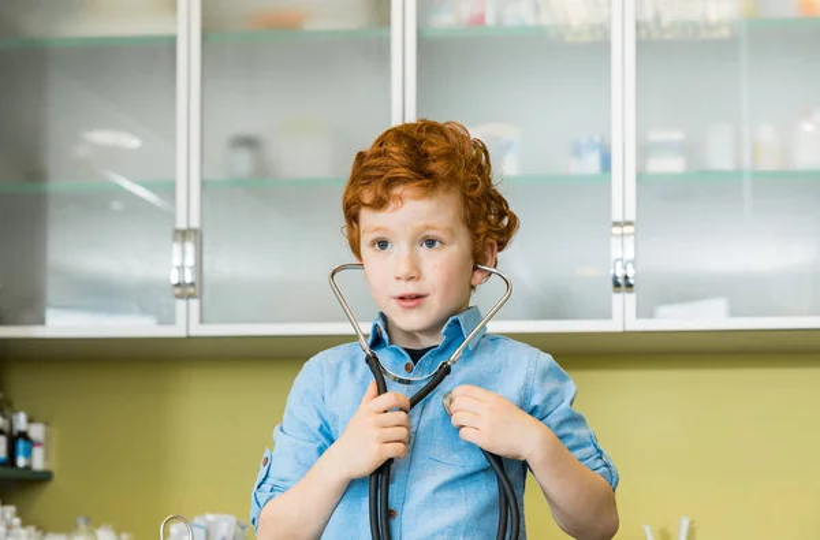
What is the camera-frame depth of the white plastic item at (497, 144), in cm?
242.8
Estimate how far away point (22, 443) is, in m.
2.670
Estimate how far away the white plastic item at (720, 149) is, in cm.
239.1
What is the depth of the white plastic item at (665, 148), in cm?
238.1
